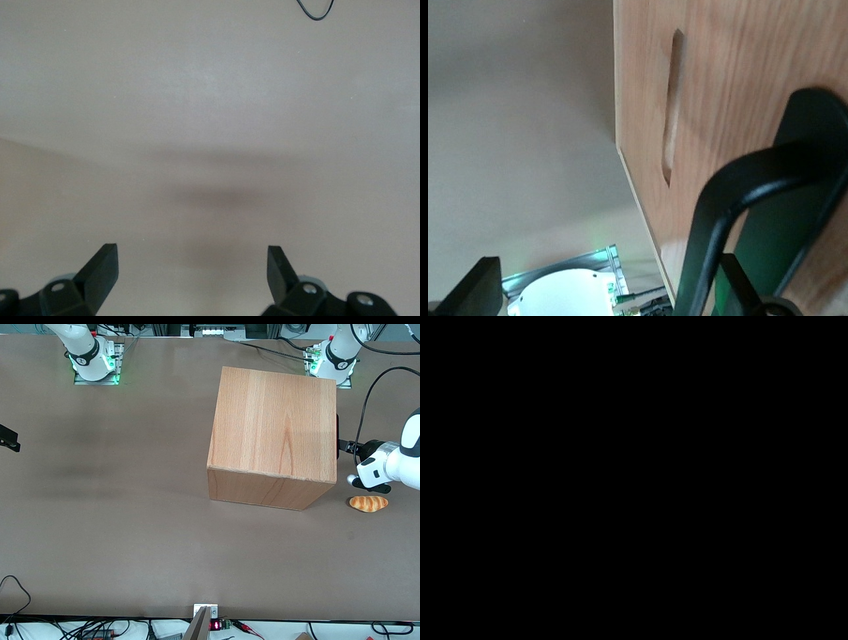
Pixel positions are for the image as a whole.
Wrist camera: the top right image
Q: To get my fingers lined up with the curved black handle at x=744, y=186, which way and how far do I move sideways?
A: right by 4.4 centimeters
